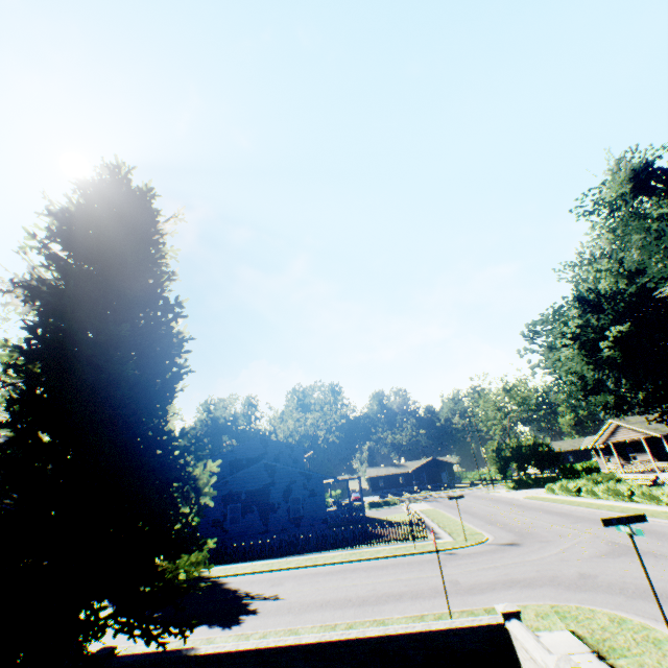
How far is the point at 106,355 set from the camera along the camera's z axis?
10047mm

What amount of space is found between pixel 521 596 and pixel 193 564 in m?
10.3

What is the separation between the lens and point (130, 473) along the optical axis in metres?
7.83

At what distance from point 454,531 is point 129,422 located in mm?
22039

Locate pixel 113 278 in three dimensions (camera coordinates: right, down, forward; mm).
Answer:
(-6966, -1762, 10539)

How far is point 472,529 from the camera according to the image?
73.9 ft

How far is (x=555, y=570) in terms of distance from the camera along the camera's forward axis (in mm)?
12820

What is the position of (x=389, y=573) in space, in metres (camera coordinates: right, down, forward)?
(2.57, 11.02, 15.36)

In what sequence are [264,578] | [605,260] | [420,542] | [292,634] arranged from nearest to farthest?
1. [292,634]
2. [264,578]
3. [420,542]
4. [605,260]

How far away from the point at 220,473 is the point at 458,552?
27676 mm

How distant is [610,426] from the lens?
3762 cm

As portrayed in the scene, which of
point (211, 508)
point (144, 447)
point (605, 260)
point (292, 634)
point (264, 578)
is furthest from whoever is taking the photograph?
point (211, 508)

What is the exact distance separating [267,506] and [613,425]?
3796 centimetres

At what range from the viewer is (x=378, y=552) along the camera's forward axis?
19.4 meters

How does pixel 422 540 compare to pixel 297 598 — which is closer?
pixel 297 598

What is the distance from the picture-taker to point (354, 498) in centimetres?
6775

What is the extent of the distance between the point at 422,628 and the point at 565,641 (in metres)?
3.36

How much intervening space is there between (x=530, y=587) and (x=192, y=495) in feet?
38.9

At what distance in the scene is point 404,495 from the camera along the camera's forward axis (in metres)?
65.3

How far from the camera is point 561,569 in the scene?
1286cm

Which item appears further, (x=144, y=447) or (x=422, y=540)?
(x=422, y=540)

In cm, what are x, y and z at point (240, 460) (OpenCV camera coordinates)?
(-1064, 1444, 3803)

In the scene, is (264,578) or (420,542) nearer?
(264,578)
